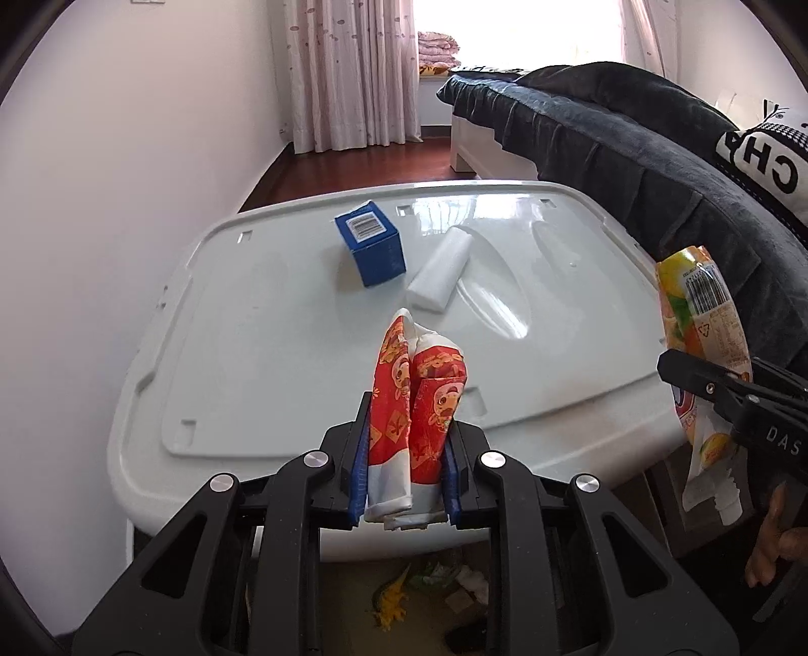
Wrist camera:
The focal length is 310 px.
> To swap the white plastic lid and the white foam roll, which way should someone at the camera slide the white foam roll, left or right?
Left.
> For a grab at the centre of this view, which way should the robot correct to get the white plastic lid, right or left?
Left.
